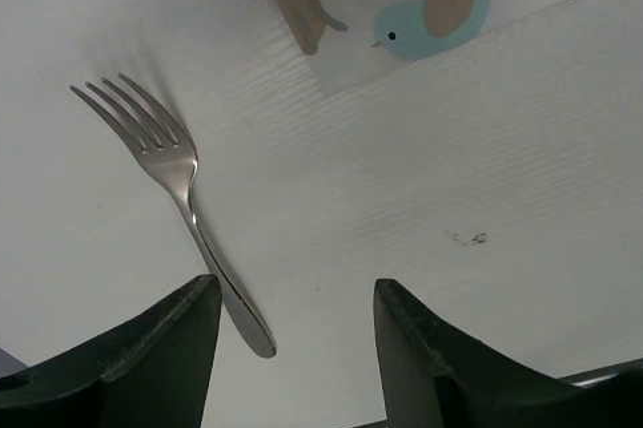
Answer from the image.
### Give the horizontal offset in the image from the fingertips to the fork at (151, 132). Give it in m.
It's 0.06 meters left.

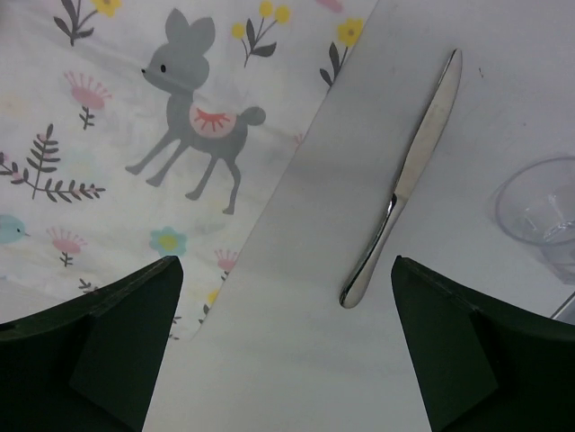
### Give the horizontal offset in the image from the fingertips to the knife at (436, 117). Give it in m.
It's 0.09 meters right.

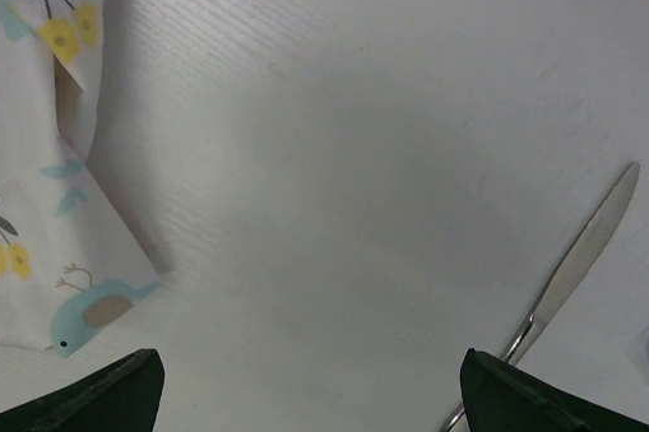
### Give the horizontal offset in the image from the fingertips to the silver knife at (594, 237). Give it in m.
It's 0.15 meters right.

